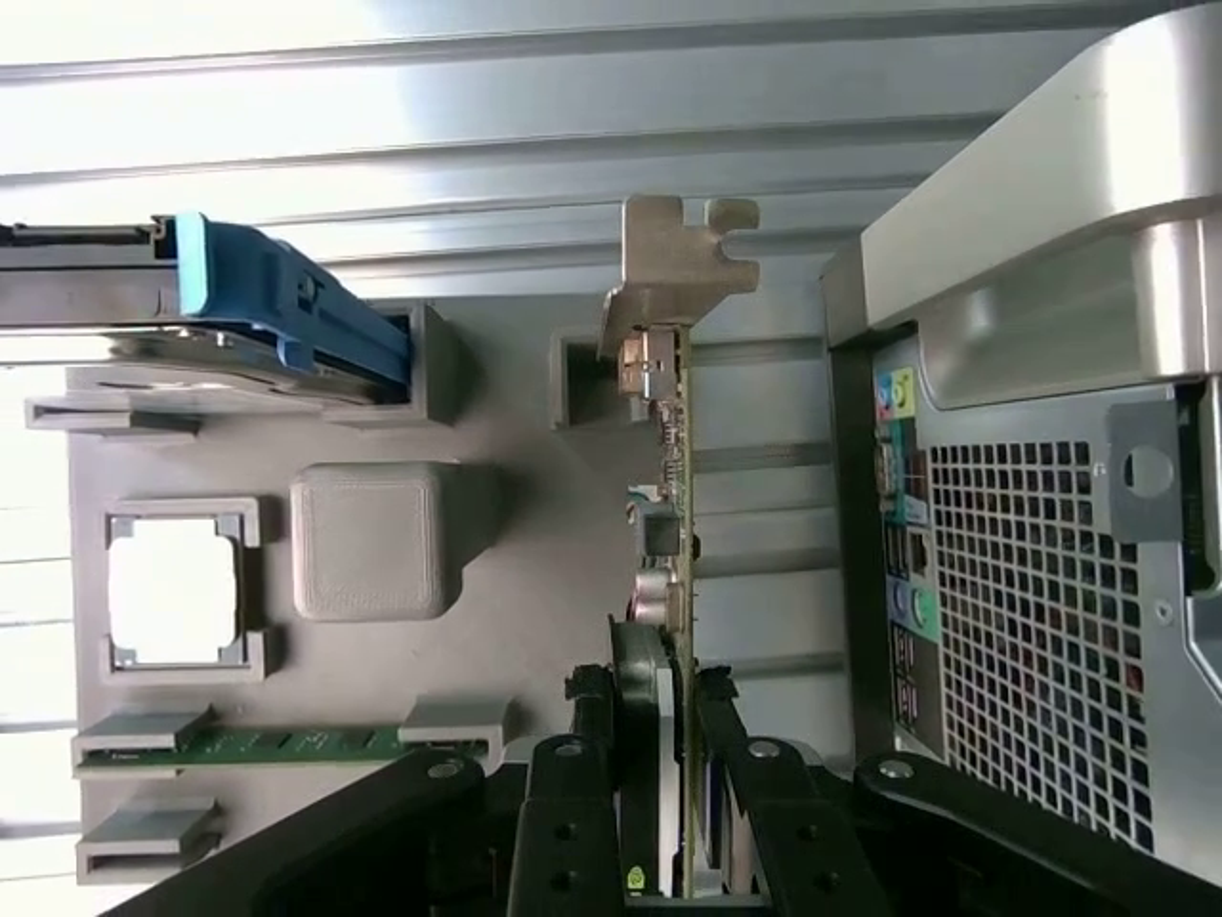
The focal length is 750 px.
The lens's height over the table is 28.2 centimetres.
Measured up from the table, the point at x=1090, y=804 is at 12.1 centimetres.
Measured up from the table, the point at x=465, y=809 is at 18.4 centimetres.
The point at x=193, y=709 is 0.0 centimetres above the table.
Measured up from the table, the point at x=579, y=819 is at 19.4 centimetres.
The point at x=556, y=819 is 19.4 centimetres above the table.
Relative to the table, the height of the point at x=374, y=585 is 14.4 centimetres.
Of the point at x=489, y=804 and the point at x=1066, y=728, the point at x=1066, y=728 is lower.
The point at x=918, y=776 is 18.1 centimetres above the table.
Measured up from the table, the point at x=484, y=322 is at 0.0 centimetres.
